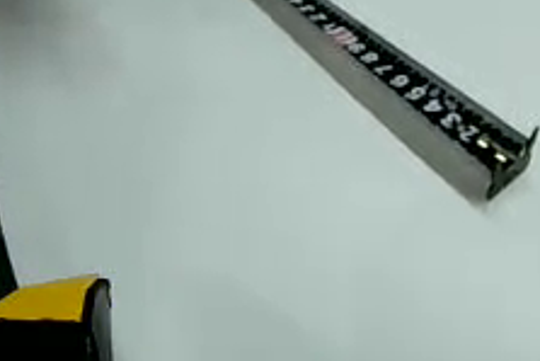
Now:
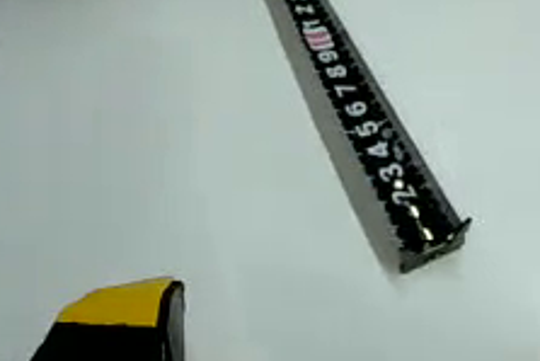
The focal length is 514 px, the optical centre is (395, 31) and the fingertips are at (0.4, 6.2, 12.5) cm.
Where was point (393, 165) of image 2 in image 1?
[451, 116]
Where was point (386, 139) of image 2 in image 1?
[435, 97]
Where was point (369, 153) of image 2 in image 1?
[427, 111]
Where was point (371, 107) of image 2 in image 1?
[412, 76]
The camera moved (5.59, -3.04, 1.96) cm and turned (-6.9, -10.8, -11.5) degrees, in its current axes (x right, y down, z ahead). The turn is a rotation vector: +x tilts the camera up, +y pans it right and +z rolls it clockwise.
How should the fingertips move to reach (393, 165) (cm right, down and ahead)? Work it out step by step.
In image 1: (451, 116)
Lens distortion: small
Corrected for the turn = (451, 116) rotated by (6.9, 10.8, 11.5) degrees = (538, 75)
Parallax in x = 538 - 393 = 145 px
Pixels from centre = 538 - 395 = 143 px
Depth = (focal length * move right - pixels from centre * move ahead) / parallax = (514 * 5.59 - 143 * 1.96) / 145 = (2873.26 - 280.28) / 145 = 2592.98 / 145 = 17.9 cm
Right of the camera = (x - centre x) * depth / focal length = (393 - 395) * 17.9 / 514 = -0.1 cm
Down from the camera = (y - centre y) * depth / focal length = (165 - 31) * 17.9 / 514 = 4.7 cm
Offset = (right, down, depth) - fingertips = (-0.1, 4.7, 17.9) - (0.4, 6.2, 12.5) = (-0.5, -1.5, 5.4) cm
Between the fingers? no
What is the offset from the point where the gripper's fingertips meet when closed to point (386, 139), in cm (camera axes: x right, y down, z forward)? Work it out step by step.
In image 1: (435, 97)
Lens distortion: small
Corrected for the turn = (435, 97) rotated by (6.9, 10.8, 11.5) degrees = (525, 53)
Parallax in x = 525 - 386 = 139 px
Pixels from centre = 525 - 395 = 130 px
Depth = (focal length * move right - pixels from centre * move ahead) / parallax = (514 * 5.59 - 130 * 1.96) / 139 = (2873.26 - 254.8) / 139 = 2618.46 / 139 = 18.8 cm
Right of the camera = (x - centre x) * depth / focal length = (386 - 395) * 18.8 / 514 = -0.3 cm
Down from the camera = (y - centre y) * depth / focal length = (139 - 31) * 18.8 / 514 = 4.0 cm
Offset = (right, down, depth) - fingertips = (-0.3, 4.0, 18.8) - (0.4, 6.2, 12.5) = (-0.7, -2.2, 6.3) cm
Between the fingers? no
